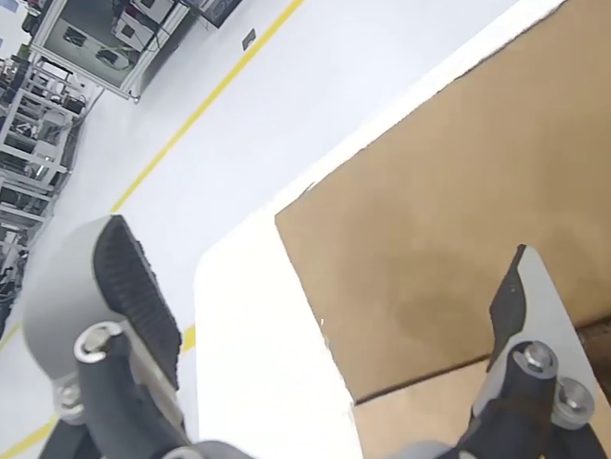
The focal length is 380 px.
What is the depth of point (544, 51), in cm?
15.7
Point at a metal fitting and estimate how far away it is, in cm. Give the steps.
Position in the image: (88, 349)
Endpoints: (81, 362), (109, 321)
Size in the image = √((109 − 81)² + (362 − 321)²) = 50 px
Physical size ≈ 1.0 cm
Distance = focal length × physical size / size in the image = 380 × 1.0 / 50 = 7.6 cm
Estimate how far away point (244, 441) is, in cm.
47.4
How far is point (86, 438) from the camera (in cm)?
7.4
